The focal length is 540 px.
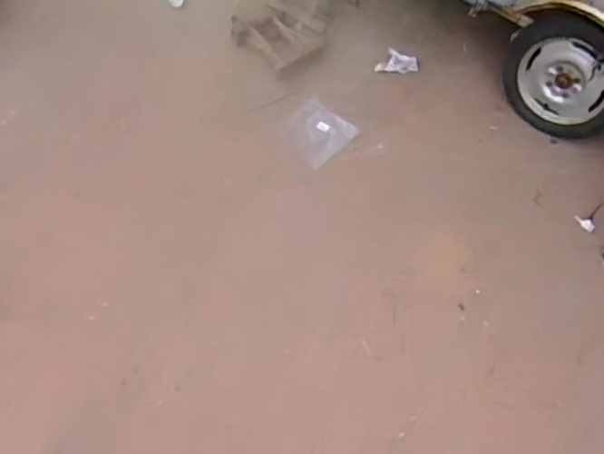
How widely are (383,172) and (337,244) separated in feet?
1.03

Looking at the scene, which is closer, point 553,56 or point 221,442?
point 221,442

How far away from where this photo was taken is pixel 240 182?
168.5 cm

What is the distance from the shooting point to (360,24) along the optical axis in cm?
205.4

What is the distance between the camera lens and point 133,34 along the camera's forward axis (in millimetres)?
1941

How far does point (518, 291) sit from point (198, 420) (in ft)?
3.14

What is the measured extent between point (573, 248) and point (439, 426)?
0.72 meters

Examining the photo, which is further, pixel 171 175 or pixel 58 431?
pixel 171 175

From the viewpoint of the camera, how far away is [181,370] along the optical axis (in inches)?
54.33

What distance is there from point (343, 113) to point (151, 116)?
2.100 feet

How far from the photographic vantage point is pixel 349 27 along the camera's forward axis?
2041mm

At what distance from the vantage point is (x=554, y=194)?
5.689 feet

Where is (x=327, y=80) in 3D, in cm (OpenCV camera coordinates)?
(9.2, -51.9, 191.1)

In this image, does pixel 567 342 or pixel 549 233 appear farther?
pixel 549 233

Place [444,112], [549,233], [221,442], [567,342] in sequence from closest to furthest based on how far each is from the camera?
[221,442], [567,342], [549,233], [444,112]

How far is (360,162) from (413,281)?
17.23 inches

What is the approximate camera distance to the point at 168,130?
5.729ft

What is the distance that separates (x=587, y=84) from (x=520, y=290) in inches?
27.48

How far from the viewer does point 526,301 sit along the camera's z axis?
1551 mm

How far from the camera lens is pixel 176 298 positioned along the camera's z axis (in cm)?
146.6

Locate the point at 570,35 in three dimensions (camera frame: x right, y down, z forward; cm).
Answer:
(83.1, -59.0, 166.6)

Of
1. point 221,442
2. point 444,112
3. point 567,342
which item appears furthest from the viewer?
point 444,112

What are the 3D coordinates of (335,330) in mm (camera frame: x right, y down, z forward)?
(89, 281, 1457)
